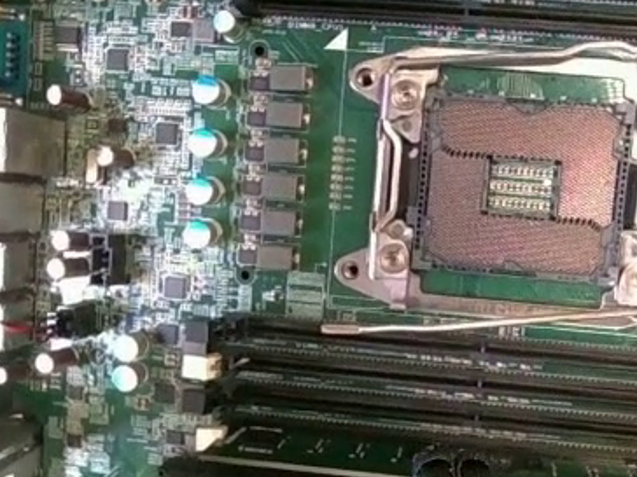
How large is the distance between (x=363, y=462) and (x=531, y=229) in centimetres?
8.1

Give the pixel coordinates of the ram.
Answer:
(448, 444)

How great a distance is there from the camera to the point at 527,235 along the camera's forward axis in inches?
7.55

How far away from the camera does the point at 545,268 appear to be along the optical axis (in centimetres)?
19.1

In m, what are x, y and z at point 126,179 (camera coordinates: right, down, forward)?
(-0.057, -0.018, 0.217)

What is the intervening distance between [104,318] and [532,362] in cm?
13.1

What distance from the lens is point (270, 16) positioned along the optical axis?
20.6 cm

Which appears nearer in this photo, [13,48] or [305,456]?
[305,456]

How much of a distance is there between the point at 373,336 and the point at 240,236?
0.163ft

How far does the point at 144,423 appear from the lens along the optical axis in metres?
0.219

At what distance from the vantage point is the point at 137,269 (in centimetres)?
21.8

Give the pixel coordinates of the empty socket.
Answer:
(518, 189)

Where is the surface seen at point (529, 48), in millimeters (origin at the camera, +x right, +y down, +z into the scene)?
(60, -54, 192)

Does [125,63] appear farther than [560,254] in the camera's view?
Yes

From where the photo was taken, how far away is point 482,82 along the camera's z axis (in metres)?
0.194

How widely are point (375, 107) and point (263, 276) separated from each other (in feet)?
0.197

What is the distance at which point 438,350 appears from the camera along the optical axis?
0.645ft

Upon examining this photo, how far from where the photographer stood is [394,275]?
0.197 m
